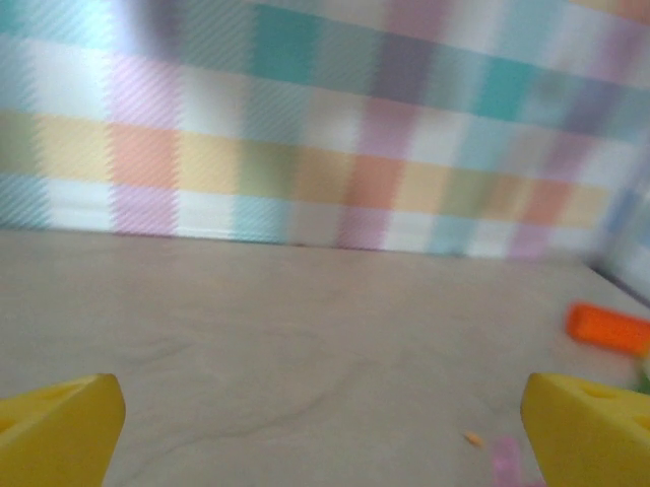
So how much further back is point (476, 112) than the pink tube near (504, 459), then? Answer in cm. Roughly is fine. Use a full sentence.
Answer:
The distance from the camera to point (476, 112) exceeds that to the pink tube near (504, 459) by 26 centimetres.
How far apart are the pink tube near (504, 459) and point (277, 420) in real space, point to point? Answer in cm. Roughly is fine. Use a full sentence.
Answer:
The pink tube near (504, 459) and point (277, 420) sit about 22 centimetres from each other.
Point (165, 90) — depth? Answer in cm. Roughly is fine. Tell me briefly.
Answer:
Point (165, 90) is at a depth of 53 centimetres.
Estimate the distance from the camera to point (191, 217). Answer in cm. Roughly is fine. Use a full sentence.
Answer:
In this image, the depth of point (191, 217) is roughly 62 centimetres.
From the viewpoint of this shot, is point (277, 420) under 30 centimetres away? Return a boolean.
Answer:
false
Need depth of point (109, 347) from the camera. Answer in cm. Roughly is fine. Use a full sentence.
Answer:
Seen from the camera, point (109, 347) lies at a depth of 40 centimetres.
